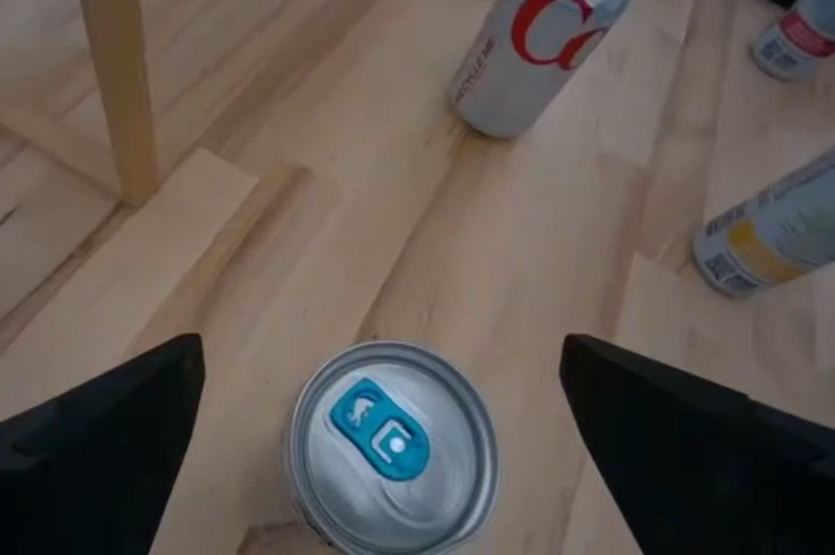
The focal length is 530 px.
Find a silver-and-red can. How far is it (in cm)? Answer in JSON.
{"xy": [554, 15], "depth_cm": 27.9}
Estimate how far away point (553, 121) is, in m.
0.392
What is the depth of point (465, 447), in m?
0.130
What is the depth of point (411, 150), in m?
0.346
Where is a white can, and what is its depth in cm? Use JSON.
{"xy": [816, 28], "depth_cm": 45.5}
